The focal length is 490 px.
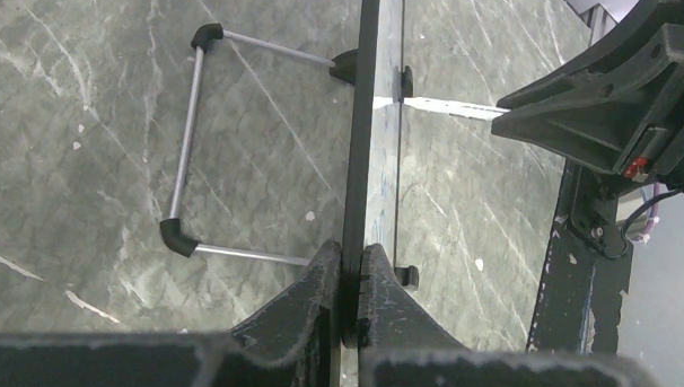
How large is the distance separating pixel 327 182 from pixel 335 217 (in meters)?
0.026

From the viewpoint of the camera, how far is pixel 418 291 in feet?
1.202

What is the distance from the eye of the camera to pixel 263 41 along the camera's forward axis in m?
0.362

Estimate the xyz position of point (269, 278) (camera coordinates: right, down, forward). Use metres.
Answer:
(-0.045, 0.053, 0.311)

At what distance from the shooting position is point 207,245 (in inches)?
11.59

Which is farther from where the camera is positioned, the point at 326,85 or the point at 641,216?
the point at 641,216

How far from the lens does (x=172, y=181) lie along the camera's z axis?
30.0cm

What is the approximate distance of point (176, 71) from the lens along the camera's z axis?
1.052 feet

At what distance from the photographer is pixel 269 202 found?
0.325 meters

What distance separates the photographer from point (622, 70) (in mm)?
243

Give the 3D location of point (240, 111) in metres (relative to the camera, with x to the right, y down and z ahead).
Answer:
(-0.067, -0.056, 0.335)

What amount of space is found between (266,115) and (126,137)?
9.2 cm

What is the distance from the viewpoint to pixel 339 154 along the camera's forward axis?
1.200ft

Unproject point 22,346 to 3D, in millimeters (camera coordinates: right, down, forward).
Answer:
(-23, 11, 36)

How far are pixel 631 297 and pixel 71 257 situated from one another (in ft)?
1.693

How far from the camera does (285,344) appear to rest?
0.248 ft

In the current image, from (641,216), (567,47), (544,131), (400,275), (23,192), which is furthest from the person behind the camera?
(567,47)

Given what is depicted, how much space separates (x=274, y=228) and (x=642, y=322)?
16.64 inches

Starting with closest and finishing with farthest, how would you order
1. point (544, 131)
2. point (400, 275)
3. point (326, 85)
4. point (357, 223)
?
point (357, 223), point (544, 131), point (400, 275), point (326, 85)

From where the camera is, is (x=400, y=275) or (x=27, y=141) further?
(x=400, y=275)

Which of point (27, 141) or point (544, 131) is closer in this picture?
point (27, 141)

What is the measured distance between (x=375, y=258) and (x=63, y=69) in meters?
0.249

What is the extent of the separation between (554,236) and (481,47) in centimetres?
20.7
